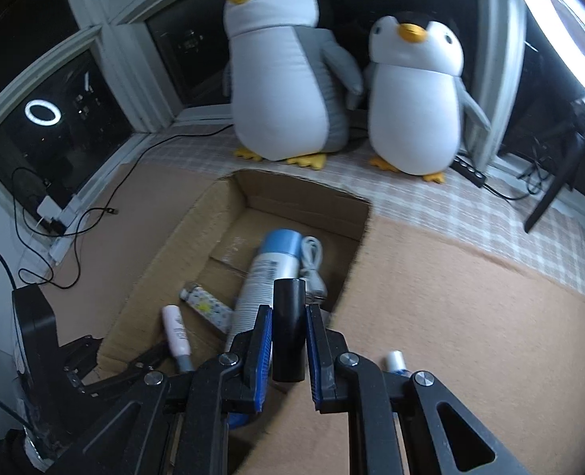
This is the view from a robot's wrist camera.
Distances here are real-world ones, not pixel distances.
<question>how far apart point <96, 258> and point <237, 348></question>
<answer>0.396 meters</answer>
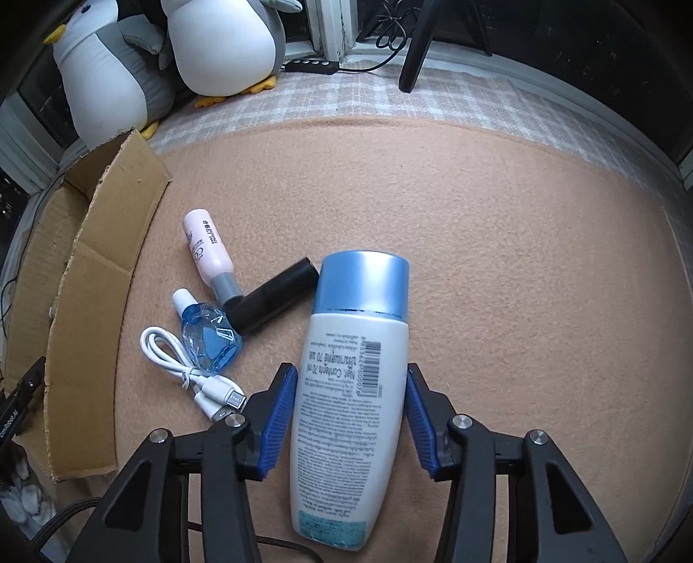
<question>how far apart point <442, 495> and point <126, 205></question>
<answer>0.268 meters</answer>
